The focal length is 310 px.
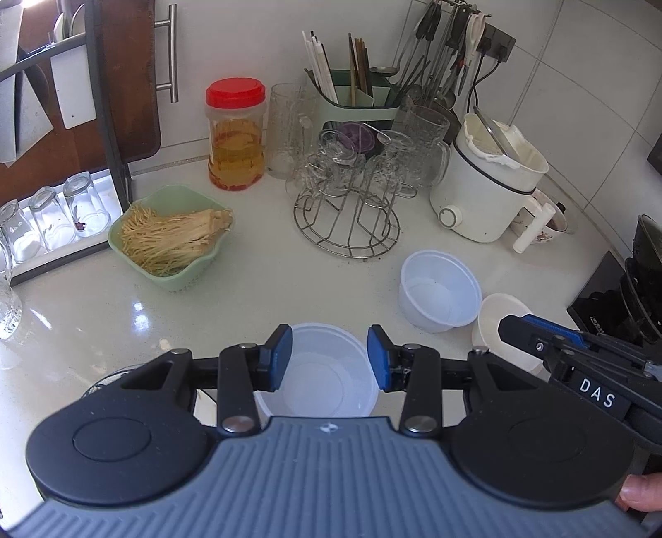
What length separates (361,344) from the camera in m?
0.353

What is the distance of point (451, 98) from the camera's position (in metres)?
0.575

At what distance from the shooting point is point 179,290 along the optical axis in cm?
34.7

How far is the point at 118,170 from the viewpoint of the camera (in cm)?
29.2

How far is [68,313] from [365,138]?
469 mm

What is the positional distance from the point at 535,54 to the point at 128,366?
1243 millimetres

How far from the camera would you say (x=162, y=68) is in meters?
0.322

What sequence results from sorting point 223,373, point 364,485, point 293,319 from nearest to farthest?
point 364,485
point 223,373
point 293,319

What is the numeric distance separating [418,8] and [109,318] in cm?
73.7

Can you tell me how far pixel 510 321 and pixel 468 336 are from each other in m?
0.231

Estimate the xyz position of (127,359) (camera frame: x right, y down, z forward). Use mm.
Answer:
(-225, 110, 277)

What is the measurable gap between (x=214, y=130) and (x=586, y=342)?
1.620 feet

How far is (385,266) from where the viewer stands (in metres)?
0.437

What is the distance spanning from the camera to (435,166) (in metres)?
0.496

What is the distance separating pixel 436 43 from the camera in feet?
1.550

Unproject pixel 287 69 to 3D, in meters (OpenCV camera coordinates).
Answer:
(-0.074, -0.325, 0.455)

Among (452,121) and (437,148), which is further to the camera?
(452,121)

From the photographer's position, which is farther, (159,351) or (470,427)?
(159,351)

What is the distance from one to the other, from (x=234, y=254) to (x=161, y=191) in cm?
13.4

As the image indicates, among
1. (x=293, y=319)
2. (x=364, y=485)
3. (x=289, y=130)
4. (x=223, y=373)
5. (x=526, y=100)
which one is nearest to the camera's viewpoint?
(x=364, y=485)

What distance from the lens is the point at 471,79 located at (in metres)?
0.653

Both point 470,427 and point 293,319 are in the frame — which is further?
point 293,319

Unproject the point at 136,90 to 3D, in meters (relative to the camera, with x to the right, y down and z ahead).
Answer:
(-0.261, -0.229, 0.310)
